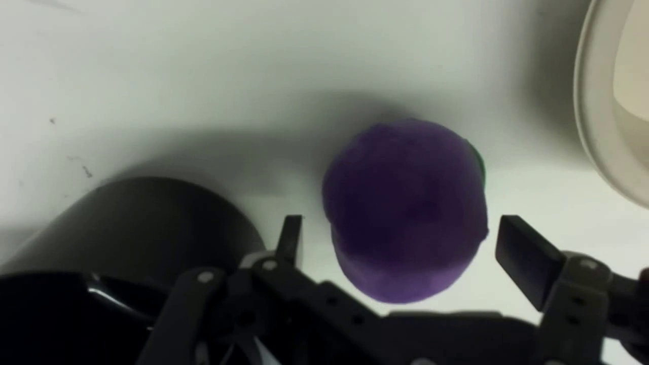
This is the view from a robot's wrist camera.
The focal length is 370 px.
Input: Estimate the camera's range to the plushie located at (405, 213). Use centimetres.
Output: 13.3
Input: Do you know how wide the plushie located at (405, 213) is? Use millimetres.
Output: 60
